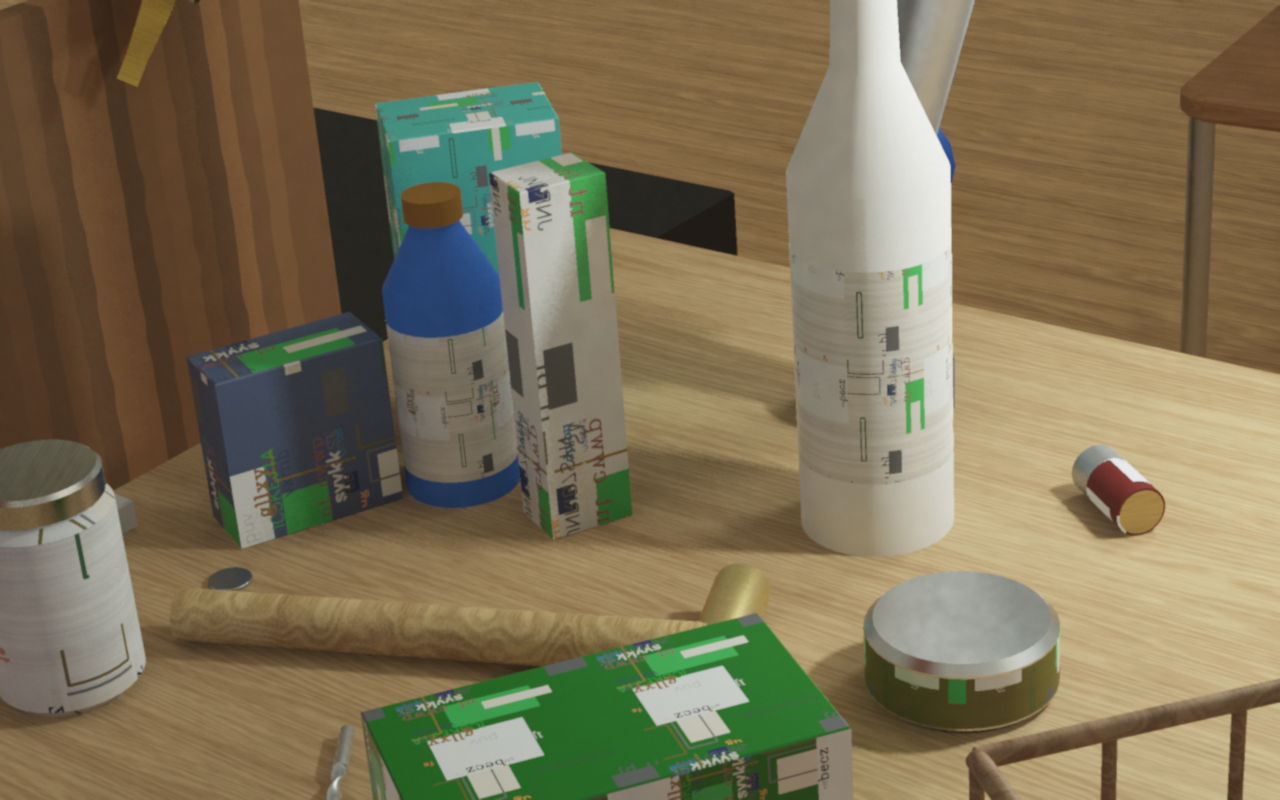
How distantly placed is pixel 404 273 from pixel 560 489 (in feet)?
0.436

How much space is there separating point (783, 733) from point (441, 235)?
0.373 metres

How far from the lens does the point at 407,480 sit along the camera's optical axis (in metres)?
1.230

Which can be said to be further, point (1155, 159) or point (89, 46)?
point (1155, 159)

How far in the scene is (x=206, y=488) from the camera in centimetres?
125.4

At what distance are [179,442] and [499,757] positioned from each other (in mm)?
815

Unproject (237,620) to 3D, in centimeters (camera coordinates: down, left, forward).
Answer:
(10.2, 18.7, 109.1)

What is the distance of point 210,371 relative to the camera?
1.164 meters

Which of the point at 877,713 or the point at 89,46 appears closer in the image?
the point at 877,713

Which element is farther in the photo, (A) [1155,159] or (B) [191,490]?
(A) [1155,159]

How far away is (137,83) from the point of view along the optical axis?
4.848 feet

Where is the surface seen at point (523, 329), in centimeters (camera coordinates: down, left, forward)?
(-3.4, 5.6, 113.6)

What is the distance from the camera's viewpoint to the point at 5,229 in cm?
149.4

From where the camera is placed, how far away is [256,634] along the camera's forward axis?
1090 mm

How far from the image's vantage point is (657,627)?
1.048 metres

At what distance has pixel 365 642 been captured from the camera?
1.078 metres

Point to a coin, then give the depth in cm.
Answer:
(230, 579), 116.0 cm

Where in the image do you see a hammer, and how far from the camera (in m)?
(441,624), 1.068 m

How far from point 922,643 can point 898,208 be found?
200mm
